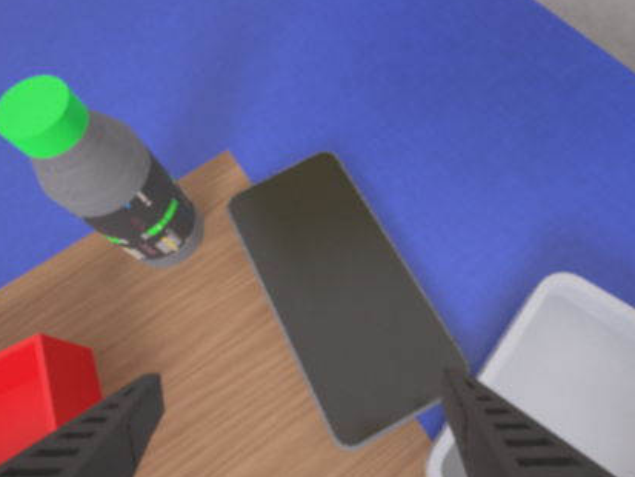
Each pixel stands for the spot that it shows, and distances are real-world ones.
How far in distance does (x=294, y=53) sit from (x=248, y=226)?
0.143m

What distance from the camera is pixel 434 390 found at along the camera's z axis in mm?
224

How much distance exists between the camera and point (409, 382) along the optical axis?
22.7 cm

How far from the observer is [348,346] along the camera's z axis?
0.238 m

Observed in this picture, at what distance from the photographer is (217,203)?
292 millimetres

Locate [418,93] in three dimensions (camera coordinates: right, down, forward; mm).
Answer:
(67, -96, 304)

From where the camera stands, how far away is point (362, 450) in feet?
0.743

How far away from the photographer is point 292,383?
0.243m

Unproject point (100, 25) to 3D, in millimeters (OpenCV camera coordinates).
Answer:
(-175, -172, 373)

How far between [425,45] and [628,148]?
0.474ft

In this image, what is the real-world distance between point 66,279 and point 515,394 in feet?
0.853

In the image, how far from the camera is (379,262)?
0.830 ft

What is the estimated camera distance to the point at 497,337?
23.8 centimetres

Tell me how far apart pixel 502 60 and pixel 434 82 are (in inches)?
1.88
